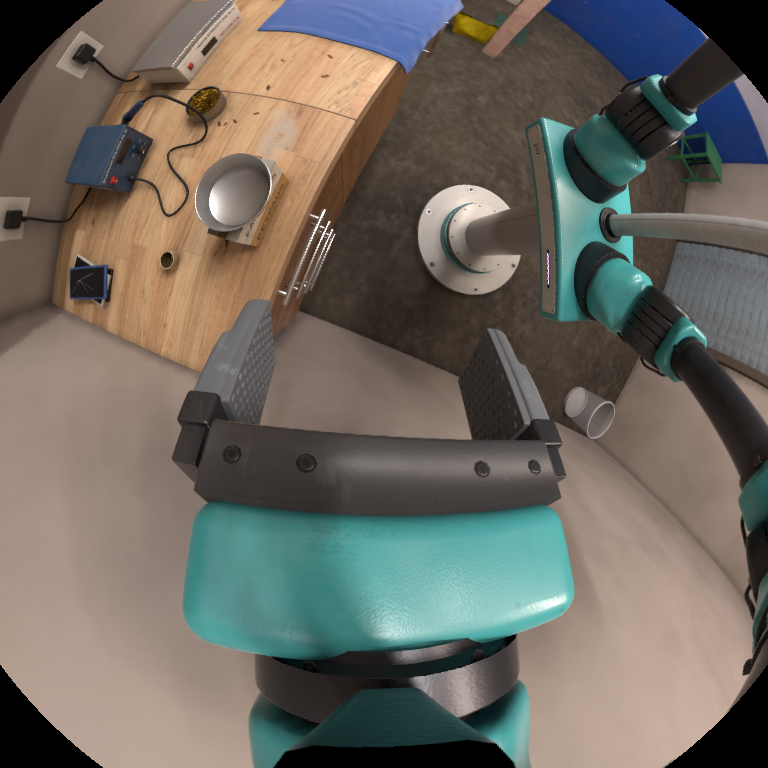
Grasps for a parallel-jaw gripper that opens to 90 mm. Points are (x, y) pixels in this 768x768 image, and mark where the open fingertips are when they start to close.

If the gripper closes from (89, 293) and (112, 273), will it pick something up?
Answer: No

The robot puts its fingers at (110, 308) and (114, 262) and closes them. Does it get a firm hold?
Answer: No

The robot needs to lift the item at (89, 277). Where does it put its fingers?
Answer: [[90, 301], [95, 257]]

